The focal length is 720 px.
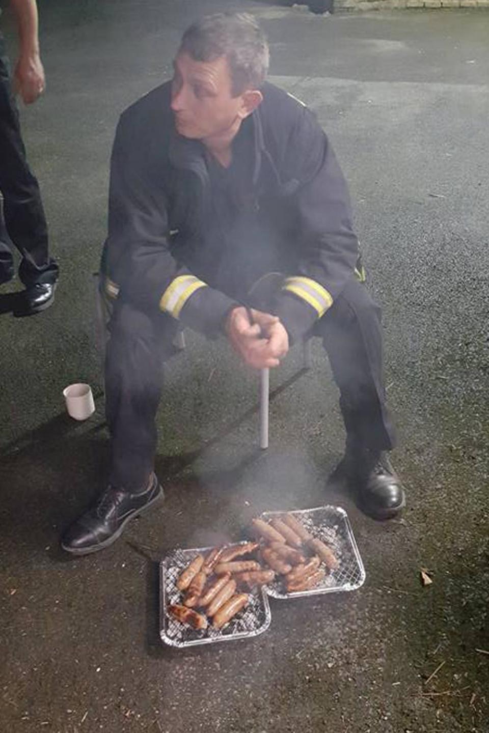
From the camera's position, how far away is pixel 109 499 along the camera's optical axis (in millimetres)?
2688

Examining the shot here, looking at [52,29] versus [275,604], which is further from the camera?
[52,29]

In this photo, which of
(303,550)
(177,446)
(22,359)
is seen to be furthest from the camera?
(22,359)

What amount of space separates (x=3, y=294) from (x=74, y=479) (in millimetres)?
1637

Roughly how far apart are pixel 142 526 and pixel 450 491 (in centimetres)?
121

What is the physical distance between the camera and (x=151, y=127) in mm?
2400

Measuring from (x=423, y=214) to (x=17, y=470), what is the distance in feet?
10.8

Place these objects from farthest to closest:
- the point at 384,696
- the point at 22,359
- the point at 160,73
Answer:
the point at 160,73
the point at 22,359
the point at 384,696

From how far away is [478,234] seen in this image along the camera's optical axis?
185 inches

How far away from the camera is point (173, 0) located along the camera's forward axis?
1148cm

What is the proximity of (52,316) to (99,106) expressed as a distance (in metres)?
3.79

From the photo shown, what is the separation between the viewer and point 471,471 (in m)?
2.92

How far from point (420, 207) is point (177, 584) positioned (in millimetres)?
3550

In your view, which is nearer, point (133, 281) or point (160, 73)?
point (133, 281)

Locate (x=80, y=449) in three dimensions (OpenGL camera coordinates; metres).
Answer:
(-0.71, -0.36, -3.12)

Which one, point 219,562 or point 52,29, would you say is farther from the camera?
point 52,29

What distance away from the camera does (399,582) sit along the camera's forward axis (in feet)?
8.20

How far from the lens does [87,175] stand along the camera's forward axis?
559cm

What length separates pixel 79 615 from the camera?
2.43m

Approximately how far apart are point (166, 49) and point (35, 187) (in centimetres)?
588

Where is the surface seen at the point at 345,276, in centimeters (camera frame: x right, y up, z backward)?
(36, 32, -253)

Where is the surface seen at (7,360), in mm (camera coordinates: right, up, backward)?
(-1214, 33, -3688)

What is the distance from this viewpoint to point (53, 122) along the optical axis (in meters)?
6.62
